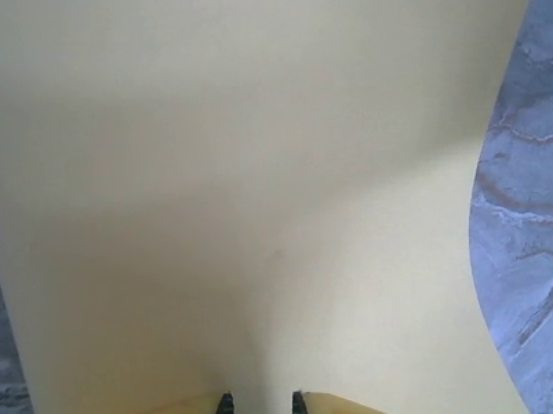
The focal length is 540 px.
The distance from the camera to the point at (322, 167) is 9.8 cm.
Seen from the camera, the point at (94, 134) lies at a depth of 7.4 cm.
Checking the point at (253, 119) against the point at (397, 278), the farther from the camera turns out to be the point at (397, 278).
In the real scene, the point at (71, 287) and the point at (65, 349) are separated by 0.9 cm, point to point.
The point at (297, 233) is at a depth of 9.6 cm.
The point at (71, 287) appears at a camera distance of 7.5 cm.
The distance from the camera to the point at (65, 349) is 7.5 cm.
